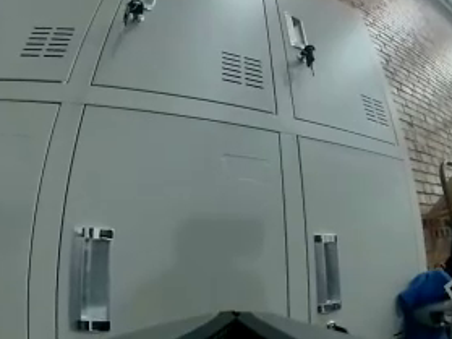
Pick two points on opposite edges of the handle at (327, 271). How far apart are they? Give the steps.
Real size ≈ 10.6 cm
Edges: (325, 233), (329, 310)
Size in the image = √((329 − 325)² + (310 − 233)²) = 77 px
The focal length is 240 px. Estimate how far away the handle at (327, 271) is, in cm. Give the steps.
Distance = focal length × real size / size in the image = 240 × 10.6 / 77 = 33.0 cm
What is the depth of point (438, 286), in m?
0.320
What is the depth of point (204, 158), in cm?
29.8
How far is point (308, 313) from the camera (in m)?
0.293
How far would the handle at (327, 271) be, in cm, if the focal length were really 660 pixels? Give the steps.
Distance = focal length × real size / size in the image = 660 × 10.6 / 77 = 90.9 cm
